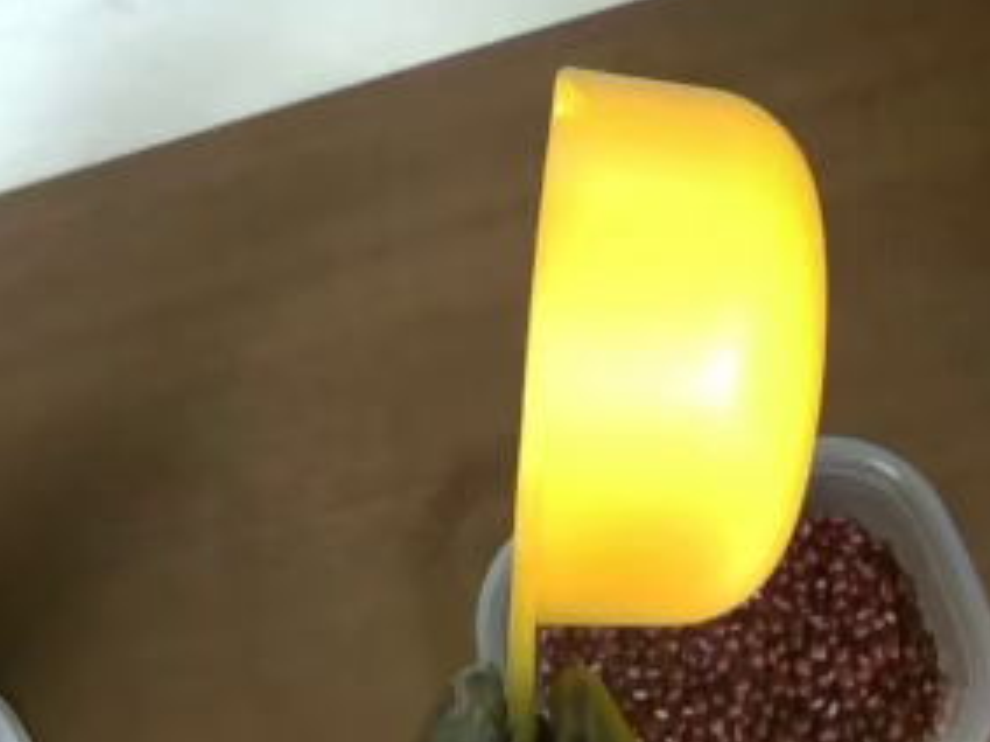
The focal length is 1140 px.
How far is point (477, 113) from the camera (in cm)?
58.6
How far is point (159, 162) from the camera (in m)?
0.614
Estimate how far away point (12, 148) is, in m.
0.602
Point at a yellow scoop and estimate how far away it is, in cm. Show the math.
Position in the image: (676, 250)
Endpoints: (654, 624), (695, 90)
Size in pixels = sqrt((695 - 654)^2 + (624 - 90)^2) = 536 px
True size ≈ 5.2 cm
Distance from the camera = focal length * true size / size in pixels = 1140 * 5.2 / 536 = 11.1 cm
